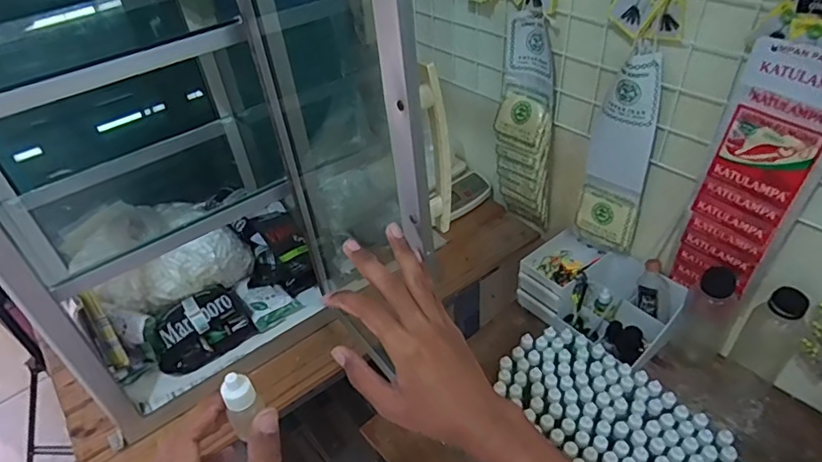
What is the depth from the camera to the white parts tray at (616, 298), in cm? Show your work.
Opposite edges: (524, 257), (672, 331)
True span across the view ~ 27.8 cm
Span in pixels = sqrt((672 - 524)**2 + (331 - 257)**2) = 165 px
Focal length ~ 530 px
Distance = focal length * true span / span in pixels = 530 * 27.8 / 165 = 89.3 cm
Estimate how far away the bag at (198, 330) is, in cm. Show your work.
Opposite edges: (157, 363), (248, 309)
True span across the view ~ 15.1 cm
Span in pixels = sqrt((248 - 157)**2 + (363 - 309)**2) = 106 px
Distance = focal length * true span / span in pixels = 530 * 15.1 / 106 = 75.5 cm
